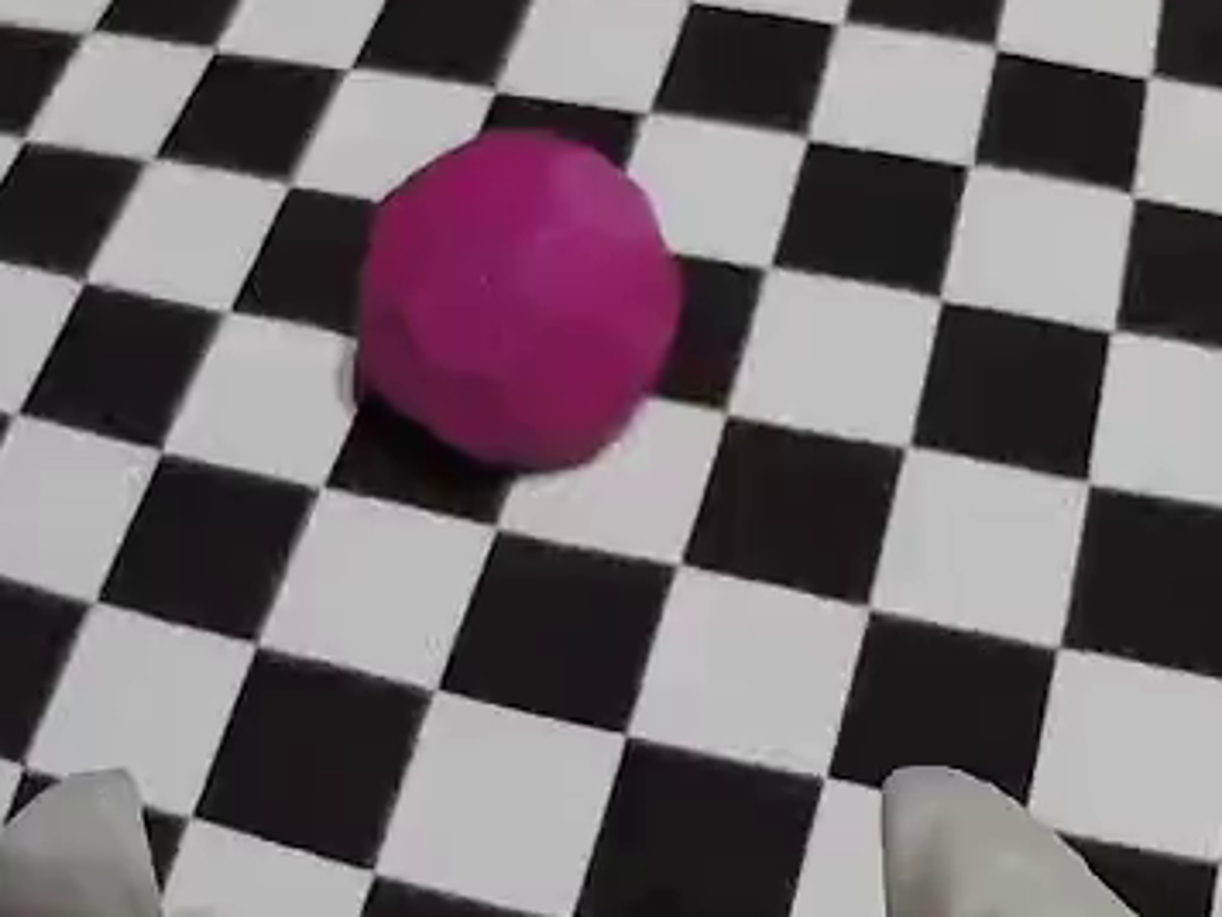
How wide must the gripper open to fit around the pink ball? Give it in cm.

3.3

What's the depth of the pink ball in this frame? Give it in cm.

18.0

